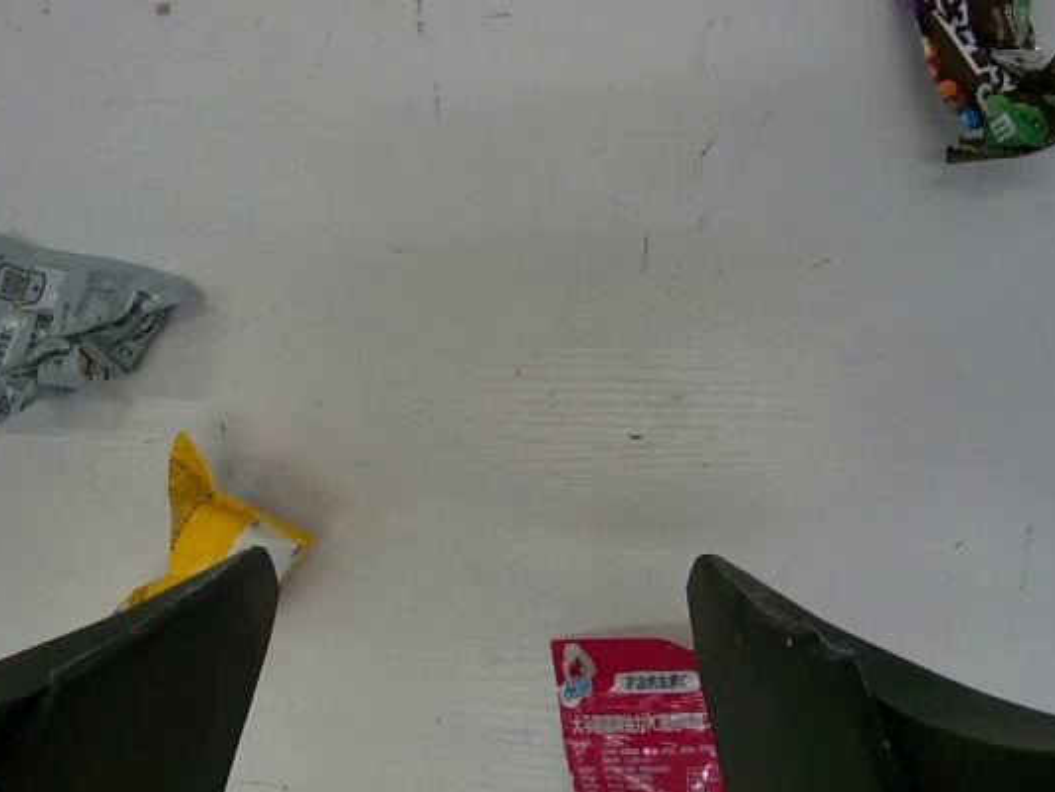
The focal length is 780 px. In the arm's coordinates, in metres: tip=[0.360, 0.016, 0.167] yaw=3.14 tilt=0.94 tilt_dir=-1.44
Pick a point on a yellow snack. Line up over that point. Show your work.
Yellow snack: pixel (216, 525)
Going straight down, the gripper lands at: (564, 545)
Offset right in the image ≈ -0.123 m
Offset up in the image ≈ 0.007 m
Image right, in the arm's axes = (cos(yaw), sin(yaw)) = (cos(3.14), sin(3.14)) = (-1.000, 0.002)
Image up, in the arm's axes = (-sin(yaw), cos(yaw)) = (-0.002, -1.000)
Move = offset right × image right + offset up × image up = -0.123 × (-1.000, 0.002) + 0.007 × (-0.002, -1.000) = (0.123, -0.007) m
New position = tip + move = (0.360, 0.016) + (0.123, -0.007) = (0.483, 0.009) m
Length of the move = √(0.123² + (-0.007)²) = 0.123 m
Lined up before the move (within 0.02 m)? 0.123 ≥ 0.02, so no
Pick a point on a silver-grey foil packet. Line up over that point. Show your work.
Silver-grey foil packet: pixel (58, 321)
Going straight down, the gripper lands at: (564, 545)
Offset right in the image ≈ -0.216 m
Offset up in the image ≈ 0.093 m
Image right, in the arm's axes = (cos(yaw), sin(yaw)) = (cos(3.14), sin(3.14)) = (-1.000, 0.002)
Image up, in the arm's axes = (-sin(yaw), cos(yaw)) = (-0.002, -1.000)
Move = offset right × image right + offset up × image up = -0.216 × (-1.000, 0.002) + 0.093 × (-0.002, -1.000) = (0.216, -0.093) m
New position = tip + move = (0.360, 0.016) + (0.216, -0.093) = (0.576, -0.077) m
Length of the move = √(0.216² + (-0.093)²) = 0.235 m
Lined up before the move (within 0.02 m)? 0.235 ≥ 0.02, so no
